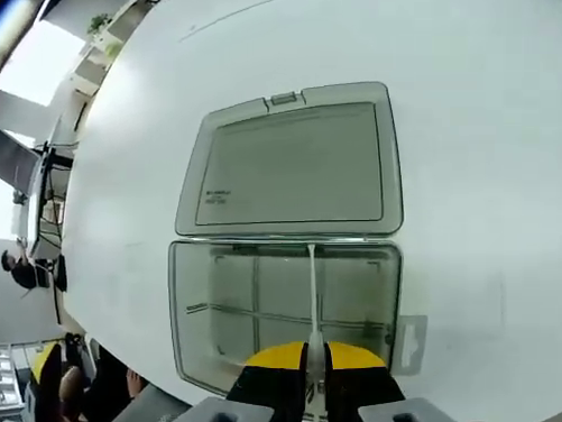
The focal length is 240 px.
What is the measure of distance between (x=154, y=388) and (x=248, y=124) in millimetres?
347

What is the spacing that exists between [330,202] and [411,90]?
0.130 metres

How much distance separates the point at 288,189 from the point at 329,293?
0.262 feet

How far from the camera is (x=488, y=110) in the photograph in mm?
132

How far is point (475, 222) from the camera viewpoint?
12.8cm

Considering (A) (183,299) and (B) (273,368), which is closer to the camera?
(B) (273,368)

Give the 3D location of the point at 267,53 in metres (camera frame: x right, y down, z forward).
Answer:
(-0.021, -0.187, 0.235)

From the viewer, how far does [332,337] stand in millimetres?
154

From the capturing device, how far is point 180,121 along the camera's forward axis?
26.9 centimetres

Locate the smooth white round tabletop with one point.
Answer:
(513, 166)

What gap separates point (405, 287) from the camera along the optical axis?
0.142 metres

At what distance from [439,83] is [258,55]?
0.199 metres

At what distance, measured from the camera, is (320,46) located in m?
0.208

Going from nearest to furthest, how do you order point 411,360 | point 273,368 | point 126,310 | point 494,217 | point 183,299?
point 273,368
point 411,360
point 494,217
point 183,299
point 126,310

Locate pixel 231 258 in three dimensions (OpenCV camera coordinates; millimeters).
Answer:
(-43, 40, 199)

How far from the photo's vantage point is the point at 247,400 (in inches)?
2.20

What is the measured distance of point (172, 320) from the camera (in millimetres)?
164

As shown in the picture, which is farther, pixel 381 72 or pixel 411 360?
pixel 381 72
